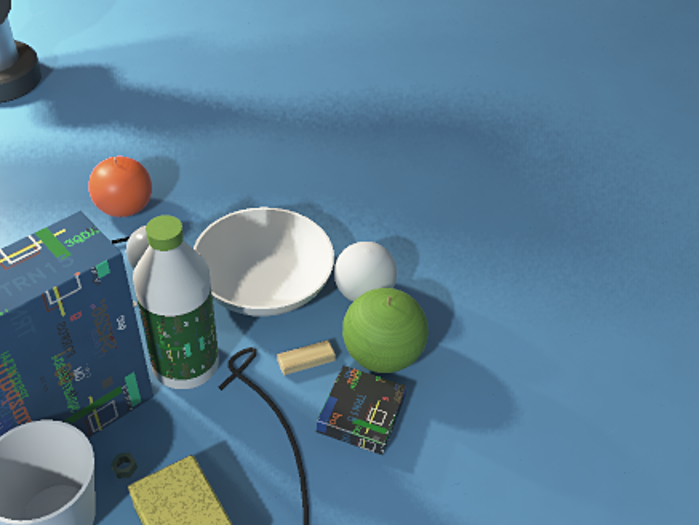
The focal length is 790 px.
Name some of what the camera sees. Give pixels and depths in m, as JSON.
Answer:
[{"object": "ball", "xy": [363, 269], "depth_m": 0.811}, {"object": "cup", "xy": [39, 485], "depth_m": 0.677}, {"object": "box", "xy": [362, 410], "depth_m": 0.739}, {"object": "block", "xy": [306, 357], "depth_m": 0.788}]

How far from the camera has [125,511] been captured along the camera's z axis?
678 mm

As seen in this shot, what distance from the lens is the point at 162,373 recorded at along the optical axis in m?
0.757

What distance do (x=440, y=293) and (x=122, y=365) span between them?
1.160 feet

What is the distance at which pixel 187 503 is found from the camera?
0.643 m

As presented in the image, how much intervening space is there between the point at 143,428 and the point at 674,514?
0.484m

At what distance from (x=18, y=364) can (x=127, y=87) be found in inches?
23.91

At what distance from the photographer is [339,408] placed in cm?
73.9

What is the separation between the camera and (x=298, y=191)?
98.0cm

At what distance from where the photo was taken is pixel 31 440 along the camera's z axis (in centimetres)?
64.8

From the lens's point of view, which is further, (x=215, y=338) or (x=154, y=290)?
(x=215, y=338)

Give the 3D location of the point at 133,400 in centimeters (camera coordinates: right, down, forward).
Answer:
(-20.3, 13.0, 74.0)

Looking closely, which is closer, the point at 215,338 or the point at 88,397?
the point at 88,397

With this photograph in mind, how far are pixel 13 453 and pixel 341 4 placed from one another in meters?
0.923

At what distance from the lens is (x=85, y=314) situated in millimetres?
628

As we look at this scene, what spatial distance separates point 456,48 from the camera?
4.035 ft

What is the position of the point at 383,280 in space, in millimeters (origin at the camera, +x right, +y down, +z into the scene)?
(34, 19, 817)
